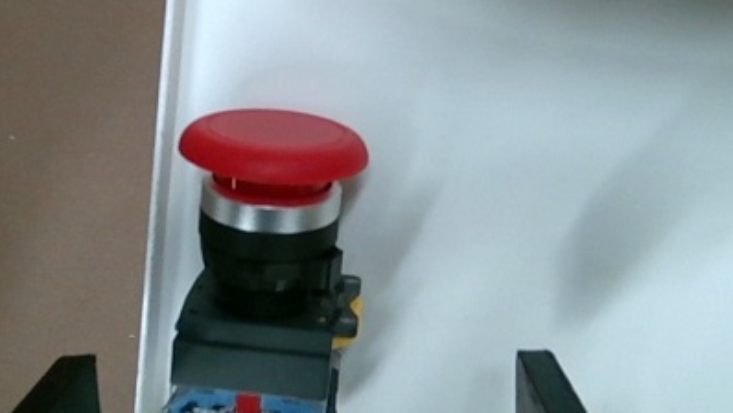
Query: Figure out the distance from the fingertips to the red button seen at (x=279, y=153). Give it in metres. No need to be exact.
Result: 0.06 m.
